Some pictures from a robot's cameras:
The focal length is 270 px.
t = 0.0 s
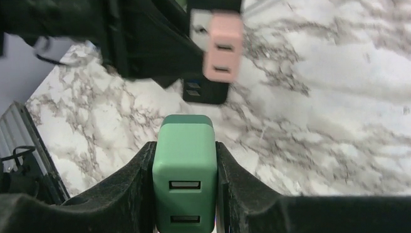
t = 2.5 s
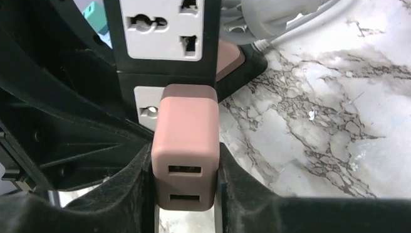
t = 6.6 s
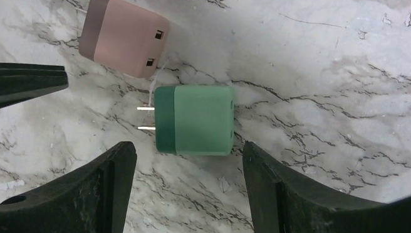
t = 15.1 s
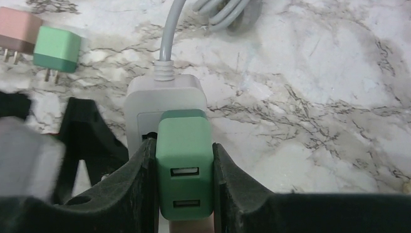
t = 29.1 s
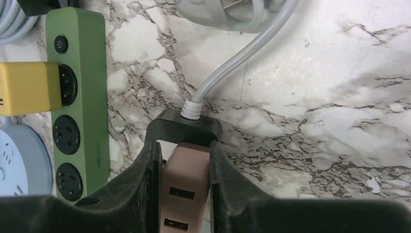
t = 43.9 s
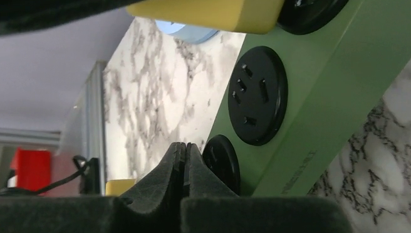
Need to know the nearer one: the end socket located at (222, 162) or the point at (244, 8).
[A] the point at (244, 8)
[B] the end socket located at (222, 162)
[A] the point at (244, 8)
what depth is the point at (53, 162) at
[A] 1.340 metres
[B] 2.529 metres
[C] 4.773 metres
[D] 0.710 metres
[D] 0.710 metres
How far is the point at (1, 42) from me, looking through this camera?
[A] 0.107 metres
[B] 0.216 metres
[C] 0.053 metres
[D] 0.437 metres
[D] 0.437 metres
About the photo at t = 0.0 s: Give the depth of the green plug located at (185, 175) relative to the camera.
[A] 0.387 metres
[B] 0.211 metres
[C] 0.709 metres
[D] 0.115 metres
[D] 0.115 metres
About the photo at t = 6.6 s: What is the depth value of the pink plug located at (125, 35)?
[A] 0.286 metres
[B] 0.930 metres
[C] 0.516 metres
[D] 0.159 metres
[D] 0.159 metres
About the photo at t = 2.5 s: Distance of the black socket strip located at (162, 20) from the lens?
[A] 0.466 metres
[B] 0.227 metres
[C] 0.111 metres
[C] 0.111 metres
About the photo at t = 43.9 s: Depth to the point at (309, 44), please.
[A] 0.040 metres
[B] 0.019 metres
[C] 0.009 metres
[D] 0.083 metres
[D] 0.083 metres
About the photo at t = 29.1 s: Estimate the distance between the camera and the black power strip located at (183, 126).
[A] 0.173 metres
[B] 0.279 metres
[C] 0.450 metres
[A] 0.173 metres
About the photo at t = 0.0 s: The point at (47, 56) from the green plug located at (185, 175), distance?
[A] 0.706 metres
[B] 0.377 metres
[A] 0.706 metres
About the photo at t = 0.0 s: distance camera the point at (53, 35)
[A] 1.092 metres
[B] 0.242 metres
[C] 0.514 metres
[B] 0.242 metres
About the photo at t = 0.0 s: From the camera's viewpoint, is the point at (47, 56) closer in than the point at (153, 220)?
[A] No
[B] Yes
[A] No
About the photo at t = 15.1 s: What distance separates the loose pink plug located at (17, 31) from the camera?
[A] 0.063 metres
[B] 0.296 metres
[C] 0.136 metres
[B] 0.296 metres
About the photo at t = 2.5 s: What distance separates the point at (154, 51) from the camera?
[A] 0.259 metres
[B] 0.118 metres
[B] 0.118 metres
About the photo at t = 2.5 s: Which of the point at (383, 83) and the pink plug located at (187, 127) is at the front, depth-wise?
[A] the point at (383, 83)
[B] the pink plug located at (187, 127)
[B] the pink plug located at (187, 127)
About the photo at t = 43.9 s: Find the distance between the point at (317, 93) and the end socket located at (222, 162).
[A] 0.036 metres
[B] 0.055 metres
[B] 0.055 metres
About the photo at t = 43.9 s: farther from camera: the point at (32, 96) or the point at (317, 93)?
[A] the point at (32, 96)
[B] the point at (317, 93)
[A] the point at (32, 96)
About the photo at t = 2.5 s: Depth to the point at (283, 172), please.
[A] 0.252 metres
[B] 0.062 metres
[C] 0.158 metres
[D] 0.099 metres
[A] 0.252 metres
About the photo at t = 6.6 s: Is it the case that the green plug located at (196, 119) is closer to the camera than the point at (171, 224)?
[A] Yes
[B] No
[A] Yes
